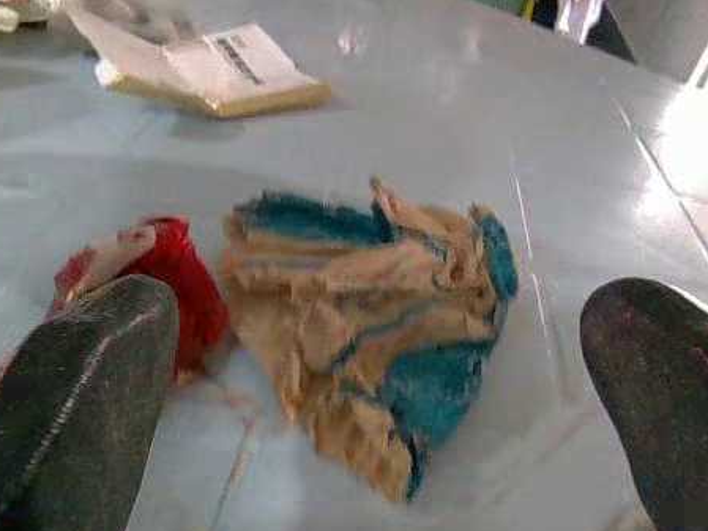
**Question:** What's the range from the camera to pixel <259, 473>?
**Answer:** 0.183 m

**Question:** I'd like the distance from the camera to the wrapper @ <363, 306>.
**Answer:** 0.207 m

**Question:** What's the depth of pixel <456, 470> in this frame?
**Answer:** 0.199 m

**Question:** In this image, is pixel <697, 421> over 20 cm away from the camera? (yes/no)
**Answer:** No

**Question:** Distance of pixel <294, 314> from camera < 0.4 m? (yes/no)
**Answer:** Yes

